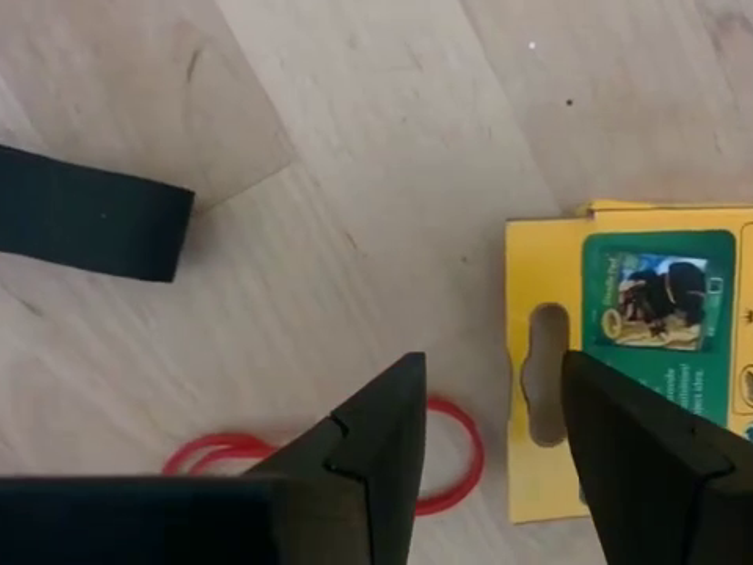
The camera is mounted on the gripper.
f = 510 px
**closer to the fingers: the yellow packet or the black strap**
The yellow packet

